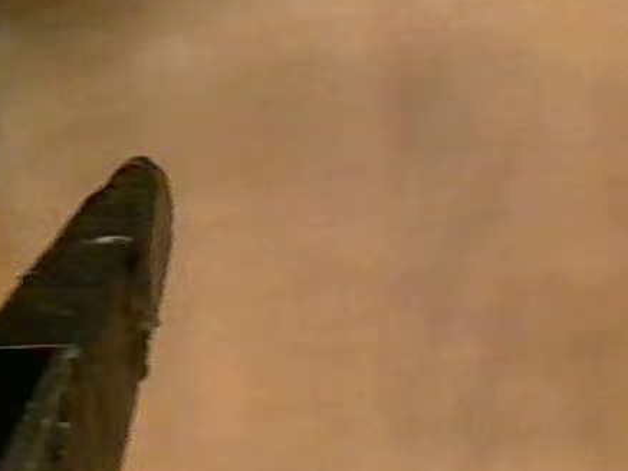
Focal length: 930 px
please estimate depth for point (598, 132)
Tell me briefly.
Looks like 19.1 inches.
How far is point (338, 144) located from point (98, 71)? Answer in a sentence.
They're about 5.1 inches apart.
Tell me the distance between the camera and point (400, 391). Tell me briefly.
Around 20.8 inches.
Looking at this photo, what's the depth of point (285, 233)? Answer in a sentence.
Its depth is about 20.0 inches.
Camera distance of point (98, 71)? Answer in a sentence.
It's 19.2 inches away.
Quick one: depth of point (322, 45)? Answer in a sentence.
Point (322, 45) sits about 18.9 inches away.
